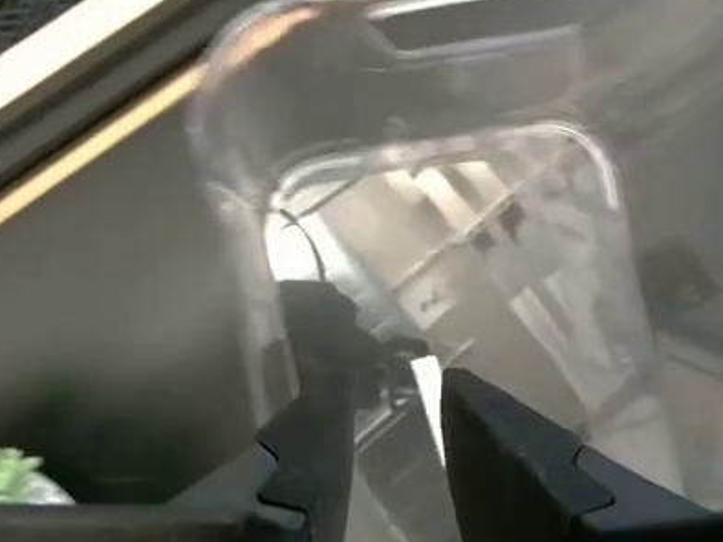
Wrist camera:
The surface at (647, 310) appears at a camera distance of 25.4 cm.
In this photo, of the surface at (244, 295) and the surface at (238, 467), the more distant one is the surface at (244, 295).
From the look of it, the surface at (187, 132) is 23.7 cm from the camera.
The surface at (423, 389) sits 24.0 cm from the camera.
The z-distance from the camera to the surface at (568, 301) is 24.9 cm.
